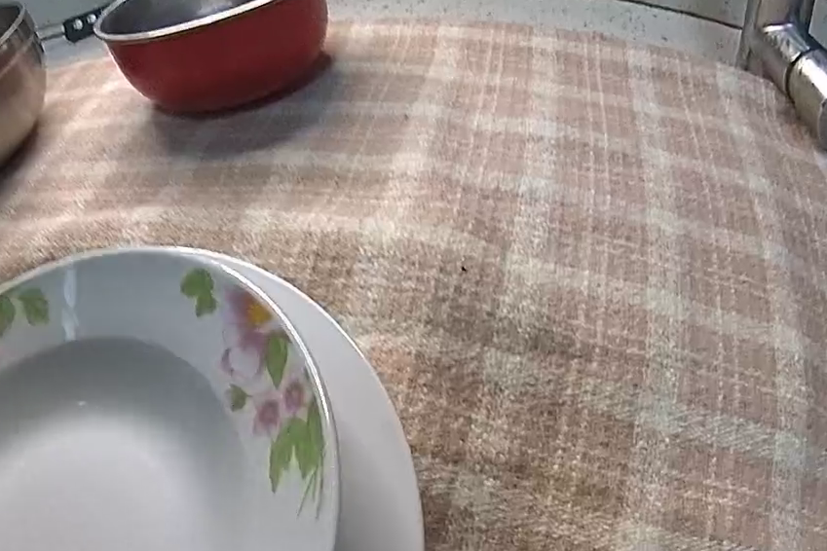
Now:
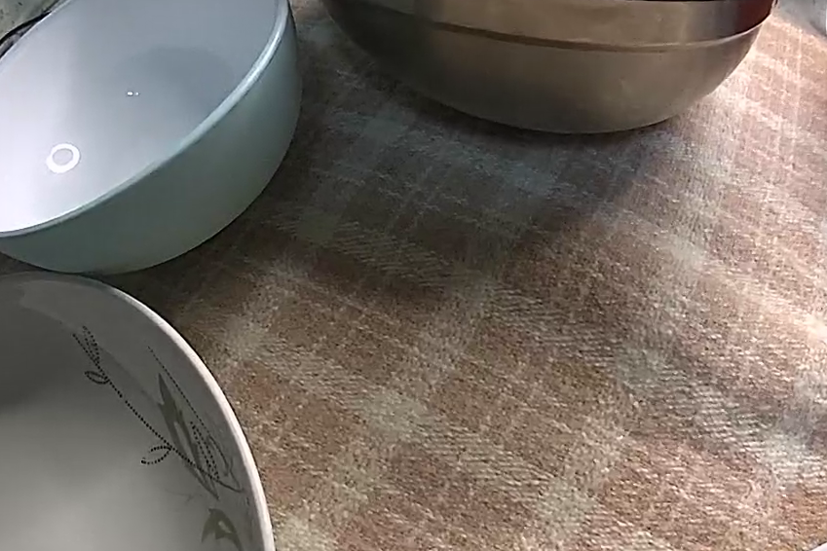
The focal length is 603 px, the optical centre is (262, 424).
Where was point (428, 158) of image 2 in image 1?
out of view
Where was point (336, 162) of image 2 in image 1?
out of view
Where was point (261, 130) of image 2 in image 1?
out of view
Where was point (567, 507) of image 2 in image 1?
out of view
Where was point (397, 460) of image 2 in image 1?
out of view
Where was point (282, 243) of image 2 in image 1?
out of view
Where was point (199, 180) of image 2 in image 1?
out of view
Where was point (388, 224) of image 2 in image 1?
out of view
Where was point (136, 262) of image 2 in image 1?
out of view
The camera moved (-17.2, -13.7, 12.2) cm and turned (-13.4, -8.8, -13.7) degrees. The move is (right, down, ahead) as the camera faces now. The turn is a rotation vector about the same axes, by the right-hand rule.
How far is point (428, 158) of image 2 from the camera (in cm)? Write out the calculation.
Same point in image 1: out of view, so can't triangulate
Estimated depth ~ 16.0 cm
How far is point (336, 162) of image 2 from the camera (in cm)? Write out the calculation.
Same point in image 1: out of view, so can't triangulate
Estimated depth ~ 17.1 cm
